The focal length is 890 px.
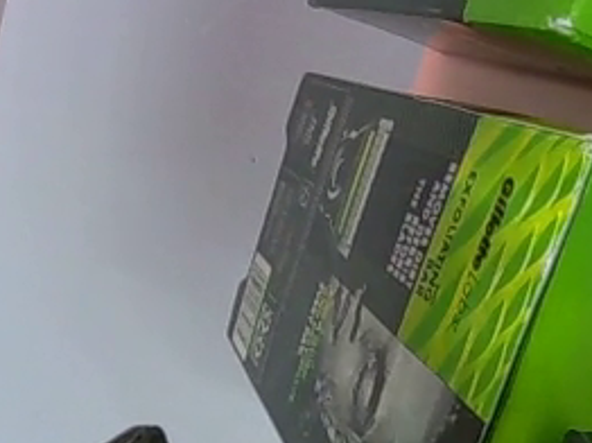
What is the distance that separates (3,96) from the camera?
442mm

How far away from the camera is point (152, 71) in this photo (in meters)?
0.45

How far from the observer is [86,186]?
46.3 centimetres

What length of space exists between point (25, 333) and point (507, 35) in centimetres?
35.1

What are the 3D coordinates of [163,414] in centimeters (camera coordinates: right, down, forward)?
(-7.5, 11.1, 50.7)

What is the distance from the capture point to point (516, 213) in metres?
0.15

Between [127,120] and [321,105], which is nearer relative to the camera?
[321,105]

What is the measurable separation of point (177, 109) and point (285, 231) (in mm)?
203

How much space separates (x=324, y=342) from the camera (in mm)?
220

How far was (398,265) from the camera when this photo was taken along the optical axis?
0.19m

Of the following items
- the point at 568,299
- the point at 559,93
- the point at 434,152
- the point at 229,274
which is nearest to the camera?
the point at 568,299

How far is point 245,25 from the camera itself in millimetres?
458

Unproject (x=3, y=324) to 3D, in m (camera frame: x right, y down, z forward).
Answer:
(-0.152, 0.054, 0.472)

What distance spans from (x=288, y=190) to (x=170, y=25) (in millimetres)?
194

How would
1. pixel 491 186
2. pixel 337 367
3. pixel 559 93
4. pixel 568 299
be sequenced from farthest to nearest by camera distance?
1. pixel 559 93
2. pixel 337 367
3. pixel 491 186
4. pixel 568 299

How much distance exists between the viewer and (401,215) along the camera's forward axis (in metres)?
0.20

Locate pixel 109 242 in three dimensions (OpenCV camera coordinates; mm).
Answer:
(-96, 12, 473)

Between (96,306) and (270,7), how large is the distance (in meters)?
0.18

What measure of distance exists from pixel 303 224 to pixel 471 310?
0.11 metres

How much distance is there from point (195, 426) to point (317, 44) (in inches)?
8.85

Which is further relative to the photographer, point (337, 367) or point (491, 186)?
point (337, 367)

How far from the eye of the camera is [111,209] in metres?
0.47

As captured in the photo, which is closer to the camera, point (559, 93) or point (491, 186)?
point (491, 186)
